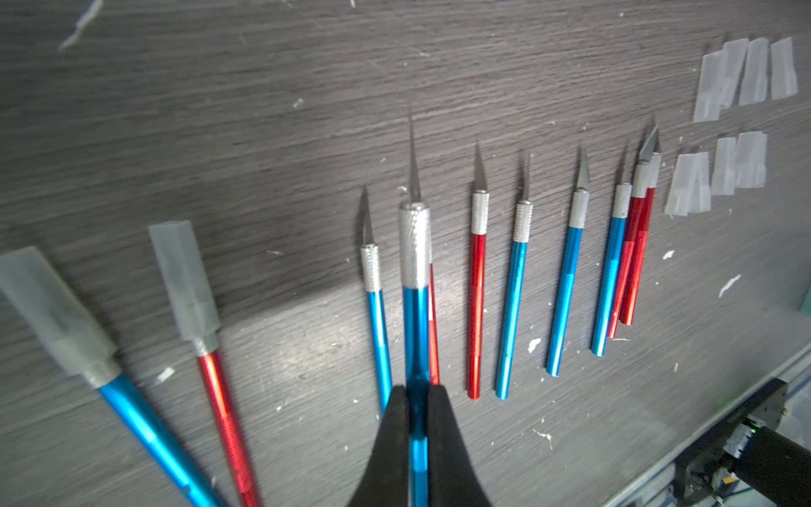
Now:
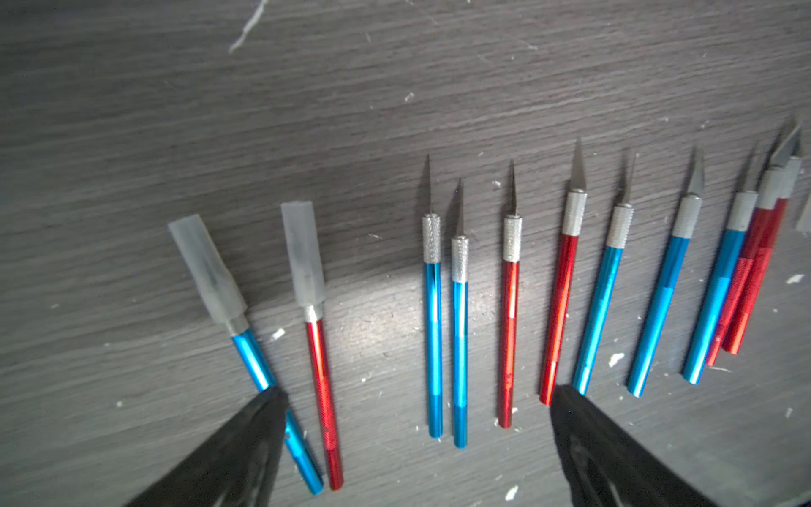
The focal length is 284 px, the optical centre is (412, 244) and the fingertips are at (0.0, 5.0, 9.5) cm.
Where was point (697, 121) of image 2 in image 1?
[579, 123]
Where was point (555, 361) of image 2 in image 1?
[477, 355]
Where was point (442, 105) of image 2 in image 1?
[336, 111]
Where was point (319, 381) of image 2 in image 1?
[222, 420]
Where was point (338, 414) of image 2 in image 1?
[251, 451]
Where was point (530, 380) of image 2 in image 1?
[457, 377]
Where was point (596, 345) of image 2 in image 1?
[513, 334]
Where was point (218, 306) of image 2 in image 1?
[72, 353]
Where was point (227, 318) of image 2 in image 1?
[87, 367]
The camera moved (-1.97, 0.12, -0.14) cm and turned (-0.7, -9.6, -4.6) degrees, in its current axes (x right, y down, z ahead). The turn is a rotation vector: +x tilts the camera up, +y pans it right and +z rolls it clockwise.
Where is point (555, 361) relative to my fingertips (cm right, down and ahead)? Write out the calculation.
In image 1: (477, 355)
Lens distortion: small
Corrected for the turn = (477, 355) rotated by (0.7, 9.6, 4.6) degrees = (519, 364)
Parallax in x = 519 − 555 = -36 px
Pixels from centre = 519 − 412 = 107 px
Depth = (focal length × move right − pixels from centre × move ahead) ÷ parallax = (284 × (-1.97) − 107 × (-0.14)) ÷ (-36) = (-559.48 − (-14.98)) ÷ (-36) = -544.5 ÷ (-36) = 15.1 cm
Right of the camera ≈ 7.6 cm
Down from the camera ≈ 5.8 cm
Offset = (right, down, depth) − fingertips = (7.6, 5.8, 15.1) − (0.0, 5.0, 9.5) = (7.6, 0.8, 5.6) cm
Between the fingers? no
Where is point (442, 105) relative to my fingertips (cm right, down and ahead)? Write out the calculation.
In image 1: (336, 111)
Lens distortion: small
Corrected for the turn = (336, 111) rotated by (0.7, 9.6, 4.6) degrees = (396, 107)
Parallax in x = 396 − 442 = -46 px
Pixels from centre = 396 − 412 = -16 px
Depth = (focal length × move right − pixels from centre × move ahead) ÷ parallax = (284 × (-1.97) − (-16) × (-0.14)) ÷ (-46) = (-559.48 − 2.24) ÷ (-46) = -561.72 ÷ (-46) = 12.2 cm
Right of the camera ≈ 1.3 cm
Down from the camera ≈ -5.6 cm
Offset = (right, down, depth) − fingertips = (1.3, -5.6, 12.2) − (0.0, 5.0, 9.5) = (1.3, -10.6, 2.7) cm
Between the fingers? no
